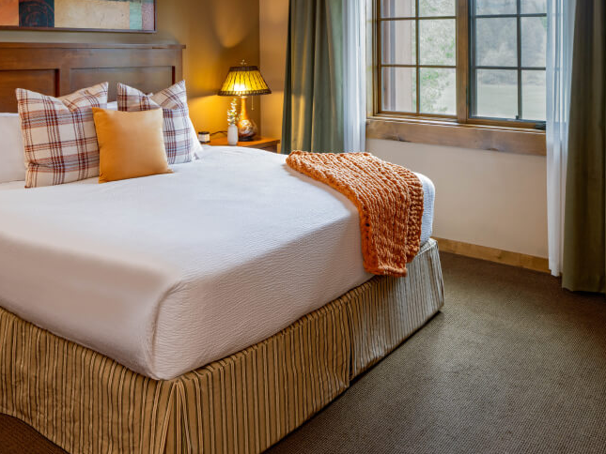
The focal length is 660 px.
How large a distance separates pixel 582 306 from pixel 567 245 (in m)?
0.35

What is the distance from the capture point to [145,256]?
80.9 inches

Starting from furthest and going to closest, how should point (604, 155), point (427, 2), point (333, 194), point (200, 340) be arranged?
point (427, 2)
point (604, 155)
point (333, 194)
point (200, 340)

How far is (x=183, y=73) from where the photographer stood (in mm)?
4530

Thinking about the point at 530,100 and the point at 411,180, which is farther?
the point at 530,100

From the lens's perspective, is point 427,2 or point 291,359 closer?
point 291,359

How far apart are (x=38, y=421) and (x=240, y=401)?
2.63ft

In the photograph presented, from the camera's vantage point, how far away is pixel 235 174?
3.30 meters

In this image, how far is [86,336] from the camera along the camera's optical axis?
7.07 feet

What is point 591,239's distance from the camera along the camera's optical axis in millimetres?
3653

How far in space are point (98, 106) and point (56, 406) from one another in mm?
1616

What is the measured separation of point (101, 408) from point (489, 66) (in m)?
3.18

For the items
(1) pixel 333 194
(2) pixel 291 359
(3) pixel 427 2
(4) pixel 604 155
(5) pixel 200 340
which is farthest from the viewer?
(3) pixel 427 2

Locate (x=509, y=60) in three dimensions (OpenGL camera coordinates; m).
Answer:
(1.29, 1.04, -4.09)

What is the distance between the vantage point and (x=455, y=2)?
4220 millimetres

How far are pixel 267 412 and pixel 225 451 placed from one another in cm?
22

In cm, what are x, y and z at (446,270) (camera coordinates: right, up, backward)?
(89, -27, -412)

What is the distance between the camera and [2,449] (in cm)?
230

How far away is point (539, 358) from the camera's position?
2.95 metres

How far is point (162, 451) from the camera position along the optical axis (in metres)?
1.96

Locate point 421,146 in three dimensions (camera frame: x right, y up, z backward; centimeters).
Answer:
(81, 55, -448)

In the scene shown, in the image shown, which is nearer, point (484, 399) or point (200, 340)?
point (200, 340)

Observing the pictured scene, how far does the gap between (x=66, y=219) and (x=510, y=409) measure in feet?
6.00
